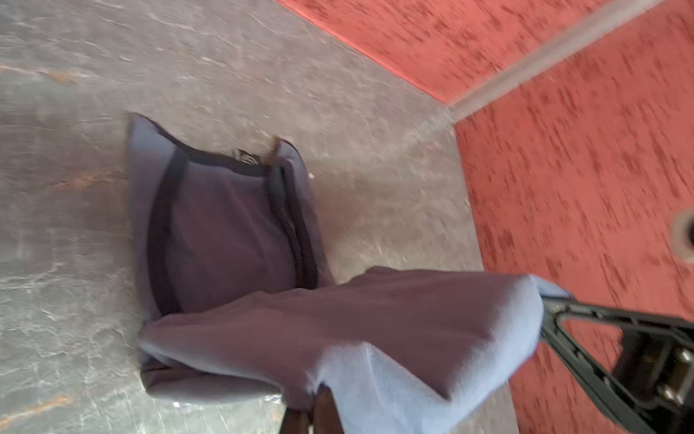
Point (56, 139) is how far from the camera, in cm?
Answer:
approximately 26.6cm
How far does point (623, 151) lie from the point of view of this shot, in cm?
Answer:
approximately 64.2cm
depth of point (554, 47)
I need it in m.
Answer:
approximately 0.733m
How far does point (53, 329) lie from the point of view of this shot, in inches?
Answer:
approximately 9.1in
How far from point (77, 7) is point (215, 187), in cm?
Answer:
approximately 22.0cm
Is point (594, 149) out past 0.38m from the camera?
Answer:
yes
